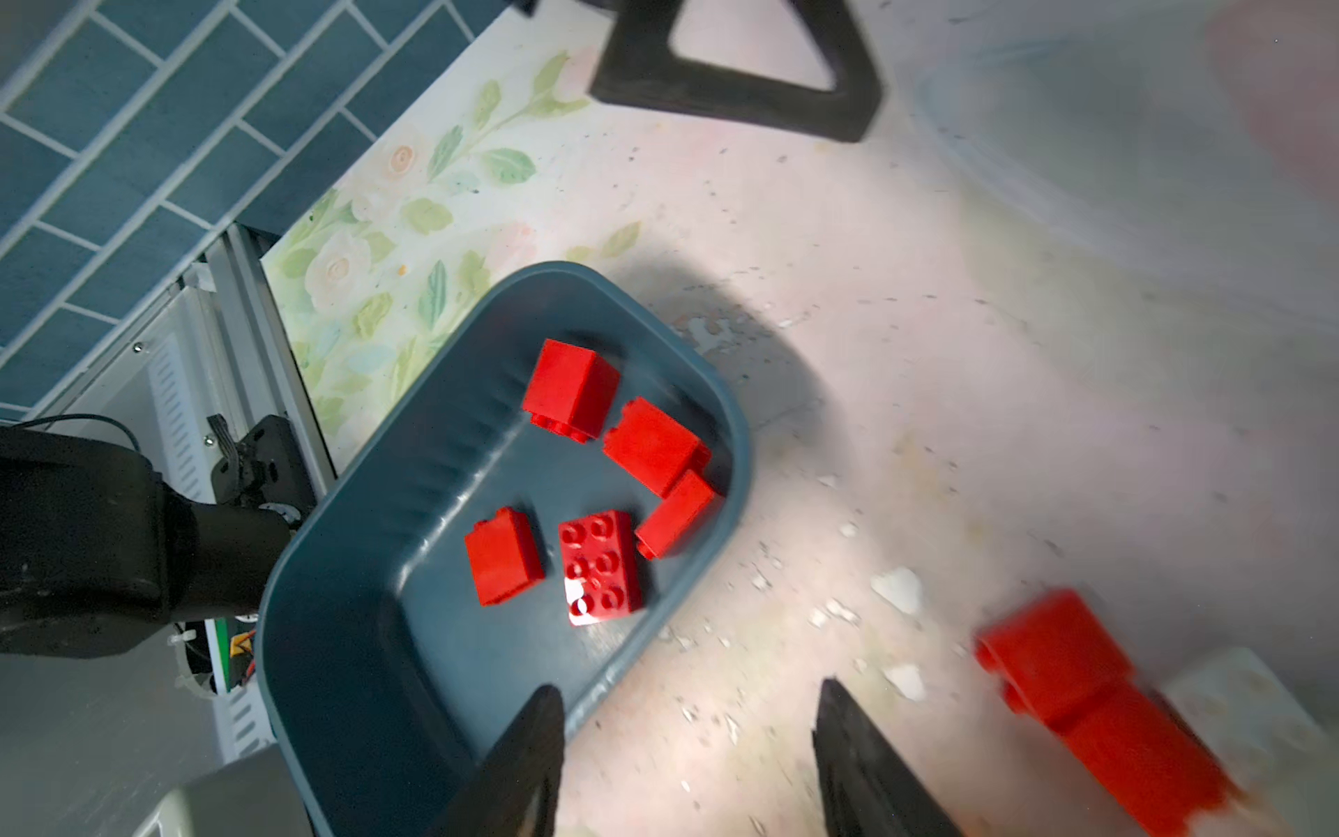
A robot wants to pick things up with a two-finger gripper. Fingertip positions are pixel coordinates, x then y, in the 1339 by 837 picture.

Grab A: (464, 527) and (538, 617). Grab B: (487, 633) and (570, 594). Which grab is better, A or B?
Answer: A

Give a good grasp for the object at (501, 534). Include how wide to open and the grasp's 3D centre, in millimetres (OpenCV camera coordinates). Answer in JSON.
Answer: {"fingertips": [[463, 604], [554, 494]], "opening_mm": 79, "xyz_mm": [-97, 61, 267]}

